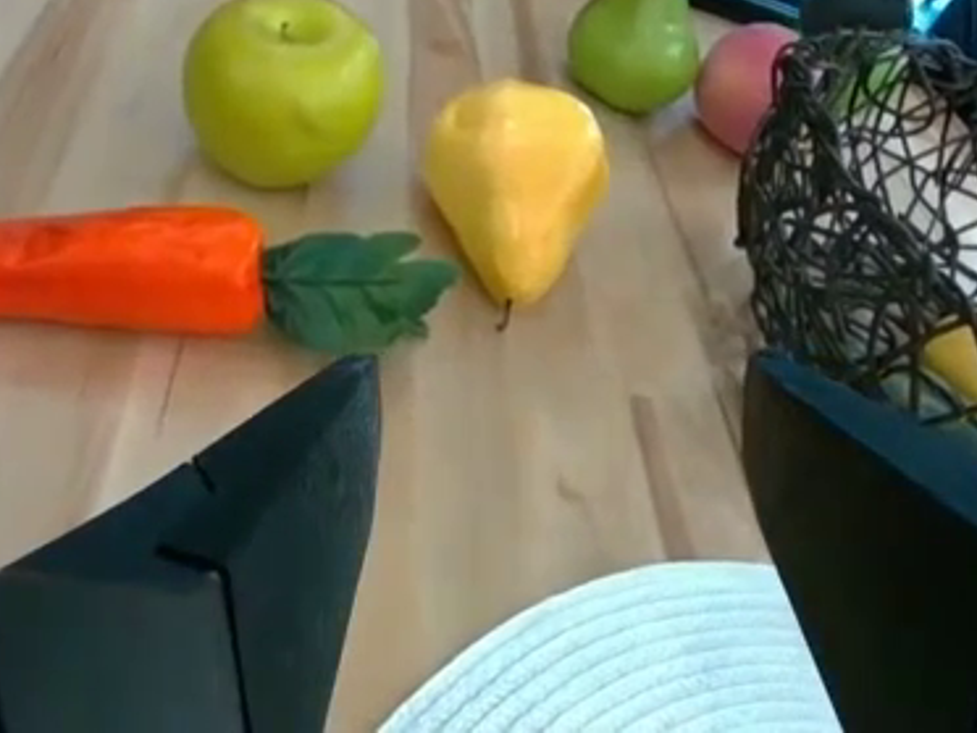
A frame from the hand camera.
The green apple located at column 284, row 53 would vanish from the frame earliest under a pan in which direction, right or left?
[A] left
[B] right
[B]
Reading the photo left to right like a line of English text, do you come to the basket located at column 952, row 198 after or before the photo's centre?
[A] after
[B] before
[A]
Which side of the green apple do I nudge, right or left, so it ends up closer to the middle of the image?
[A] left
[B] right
[A]
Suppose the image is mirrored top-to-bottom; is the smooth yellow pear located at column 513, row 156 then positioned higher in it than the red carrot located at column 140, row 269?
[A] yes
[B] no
[B]
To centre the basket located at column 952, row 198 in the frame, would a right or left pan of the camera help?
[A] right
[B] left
[A]
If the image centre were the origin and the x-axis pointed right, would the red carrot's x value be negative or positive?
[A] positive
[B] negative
[B]
